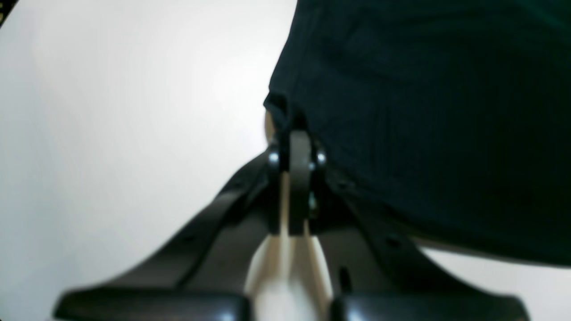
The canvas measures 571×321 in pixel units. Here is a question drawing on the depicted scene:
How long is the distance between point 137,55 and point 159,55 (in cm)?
1.8

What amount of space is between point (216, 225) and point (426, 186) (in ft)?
0.412

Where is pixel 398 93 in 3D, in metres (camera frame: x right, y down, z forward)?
(0.072, -0.046, 0.161)

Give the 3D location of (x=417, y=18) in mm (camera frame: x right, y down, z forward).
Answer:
(94, -106, 177)

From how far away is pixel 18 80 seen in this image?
0.182m

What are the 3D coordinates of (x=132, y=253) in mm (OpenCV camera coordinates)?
(-90, 51, 136)

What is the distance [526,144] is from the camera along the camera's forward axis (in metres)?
0.144

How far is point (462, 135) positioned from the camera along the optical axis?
150 mm

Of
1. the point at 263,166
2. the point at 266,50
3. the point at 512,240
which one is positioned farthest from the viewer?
the point at 266,50

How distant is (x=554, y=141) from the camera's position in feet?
0.466

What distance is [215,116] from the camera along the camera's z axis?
0.162 m

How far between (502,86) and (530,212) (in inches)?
3.22

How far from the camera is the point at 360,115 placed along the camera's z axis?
6.09 inches

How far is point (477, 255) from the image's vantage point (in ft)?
0.425

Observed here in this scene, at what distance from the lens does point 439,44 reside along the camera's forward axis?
171 millimetres

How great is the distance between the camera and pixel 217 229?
6.4 centimetres

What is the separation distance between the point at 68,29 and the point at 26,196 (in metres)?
0.140

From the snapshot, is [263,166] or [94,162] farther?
[94,162]

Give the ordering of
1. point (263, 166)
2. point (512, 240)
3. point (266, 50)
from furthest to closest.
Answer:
point (266, 50) > point (512, 240) > point (263, 166)

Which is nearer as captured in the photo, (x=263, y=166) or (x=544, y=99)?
(x=263, y=166)

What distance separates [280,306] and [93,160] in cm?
14.8

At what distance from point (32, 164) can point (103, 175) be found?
0.054 meters
